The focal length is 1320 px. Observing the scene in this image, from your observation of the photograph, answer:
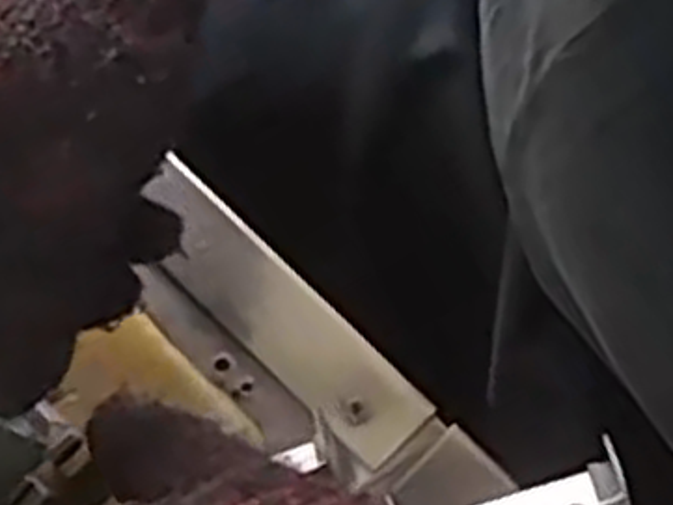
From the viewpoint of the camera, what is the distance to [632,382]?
1.221 ft

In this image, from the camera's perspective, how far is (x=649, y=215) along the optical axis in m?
0.329

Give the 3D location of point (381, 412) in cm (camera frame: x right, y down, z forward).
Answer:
(1.3, 4.5, 37.3)

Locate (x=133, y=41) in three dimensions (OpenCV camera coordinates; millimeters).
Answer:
(-43, -45, 282)

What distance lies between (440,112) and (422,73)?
1.5 centimetres

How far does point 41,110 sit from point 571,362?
0.217m

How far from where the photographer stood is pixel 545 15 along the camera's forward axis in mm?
361

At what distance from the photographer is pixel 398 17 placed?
468mm

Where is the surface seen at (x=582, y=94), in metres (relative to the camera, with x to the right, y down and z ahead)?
(0.064, -0.041, 0.343)

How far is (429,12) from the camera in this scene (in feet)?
1.520

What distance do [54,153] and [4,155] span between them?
10 millimetres

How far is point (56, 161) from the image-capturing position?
10.85 inches

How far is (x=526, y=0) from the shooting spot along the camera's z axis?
1.229 feet

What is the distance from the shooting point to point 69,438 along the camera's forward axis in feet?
1.172

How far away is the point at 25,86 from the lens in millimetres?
272

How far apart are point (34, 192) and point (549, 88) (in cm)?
15.0

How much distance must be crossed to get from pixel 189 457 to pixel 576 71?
14.0 centimetres
